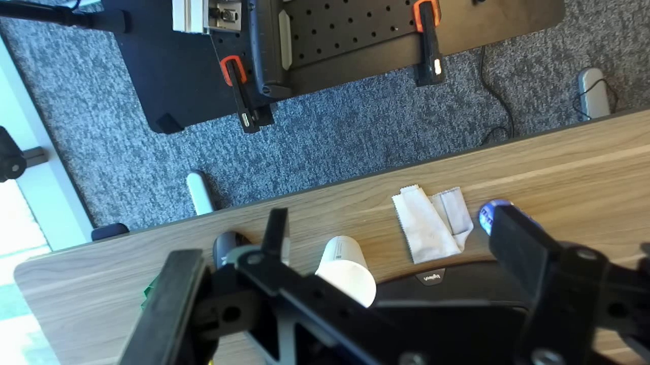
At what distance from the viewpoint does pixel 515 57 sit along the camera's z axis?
1.176 m

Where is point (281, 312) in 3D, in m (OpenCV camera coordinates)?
(-0.011, 0.033, 0.094)

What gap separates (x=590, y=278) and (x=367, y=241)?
503mm

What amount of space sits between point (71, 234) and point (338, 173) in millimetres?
1059

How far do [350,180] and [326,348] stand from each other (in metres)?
0.501

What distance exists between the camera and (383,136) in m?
1.265

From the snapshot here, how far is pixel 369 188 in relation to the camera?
57.4 centimetres

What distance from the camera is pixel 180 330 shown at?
0.085 meters

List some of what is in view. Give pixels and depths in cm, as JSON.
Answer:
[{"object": "bench", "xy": [365, 215], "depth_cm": 58.7}, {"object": "cup", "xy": [350, 271], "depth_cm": 49.8}]

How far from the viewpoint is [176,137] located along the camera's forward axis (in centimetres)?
132.4

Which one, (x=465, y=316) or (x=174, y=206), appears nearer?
(x=465, y=316)

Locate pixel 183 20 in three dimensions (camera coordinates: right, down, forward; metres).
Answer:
(-0.182, -0.210, 0.481)

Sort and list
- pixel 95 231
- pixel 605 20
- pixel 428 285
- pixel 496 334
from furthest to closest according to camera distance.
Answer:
pixel 605 20 > pixel 95 231 > pixel 428 285 > pixel 496 334

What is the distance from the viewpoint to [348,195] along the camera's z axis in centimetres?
58.0

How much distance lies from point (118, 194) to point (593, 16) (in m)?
1.700

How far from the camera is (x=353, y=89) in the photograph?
1234mm

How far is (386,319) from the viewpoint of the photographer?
82 mm

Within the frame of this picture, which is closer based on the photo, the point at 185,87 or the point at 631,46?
the point at 185,87
